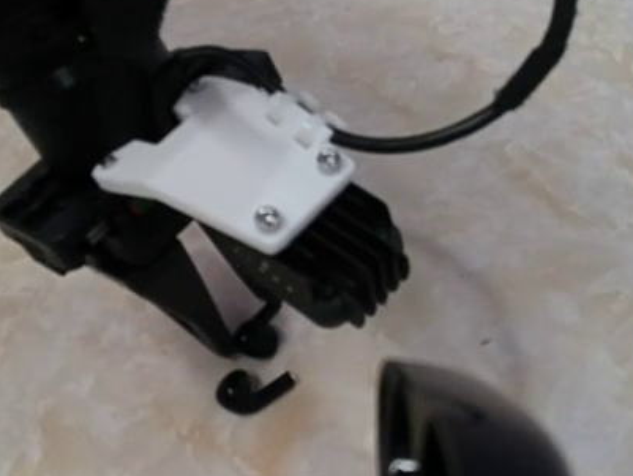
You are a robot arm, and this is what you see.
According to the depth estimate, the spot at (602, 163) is 39.1 cm from the camera.
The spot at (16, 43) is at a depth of 22.3 cm.
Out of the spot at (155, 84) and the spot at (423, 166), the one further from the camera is the spot at (423, 166).
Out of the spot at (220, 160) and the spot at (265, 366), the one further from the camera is the spot at (265, 366).
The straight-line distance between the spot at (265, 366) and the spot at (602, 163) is 19.7 cm.
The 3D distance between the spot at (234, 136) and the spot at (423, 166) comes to 18.8 cm.
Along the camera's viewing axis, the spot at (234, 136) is 23.0 cm out.
